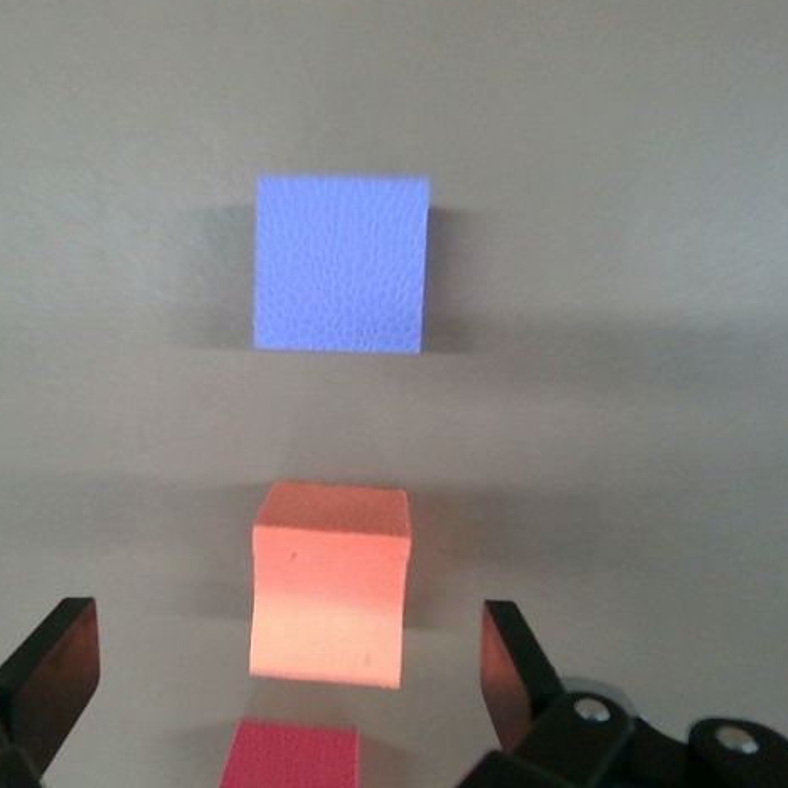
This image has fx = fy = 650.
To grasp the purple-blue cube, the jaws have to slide right.
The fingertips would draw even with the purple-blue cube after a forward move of 7.7 centimeters.
